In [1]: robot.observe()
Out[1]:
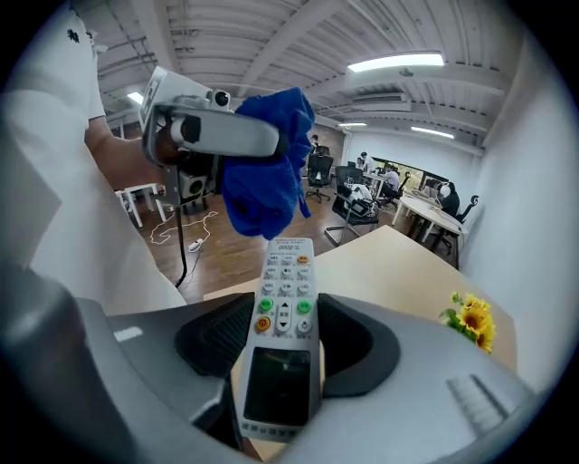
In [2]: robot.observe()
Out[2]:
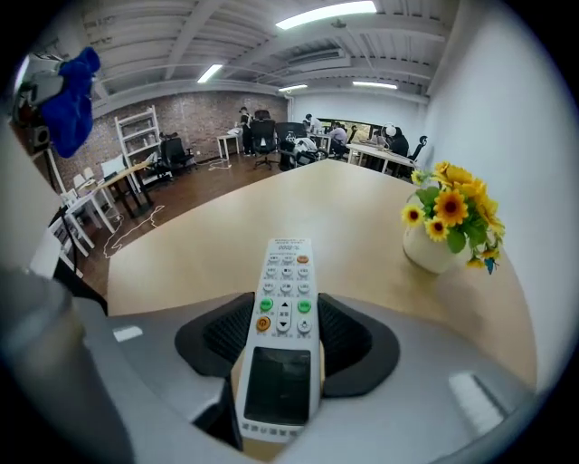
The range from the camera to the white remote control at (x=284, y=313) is 0.09 m.
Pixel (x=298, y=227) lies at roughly 0.25 m from the camera.
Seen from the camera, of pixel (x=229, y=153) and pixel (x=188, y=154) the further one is pixel (x=229, y=153).
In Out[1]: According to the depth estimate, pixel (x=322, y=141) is 5.02 m from the camera.
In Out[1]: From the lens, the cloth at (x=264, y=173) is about 0.09 m away.
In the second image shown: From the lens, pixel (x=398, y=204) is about 0.35 m away.
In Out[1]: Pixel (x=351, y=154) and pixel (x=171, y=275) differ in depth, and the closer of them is pixel (x=171, y=275).
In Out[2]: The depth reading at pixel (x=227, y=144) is 4.00 m.
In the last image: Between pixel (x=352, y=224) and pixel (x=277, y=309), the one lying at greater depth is pixel (x=352, y=224).
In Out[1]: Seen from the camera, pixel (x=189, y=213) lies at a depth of 2.14 m.
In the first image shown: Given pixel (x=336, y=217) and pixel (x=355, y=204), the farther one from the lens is pixel (x=336, y=217).
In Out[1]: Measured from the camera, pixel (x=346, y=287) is 0.38 m away.
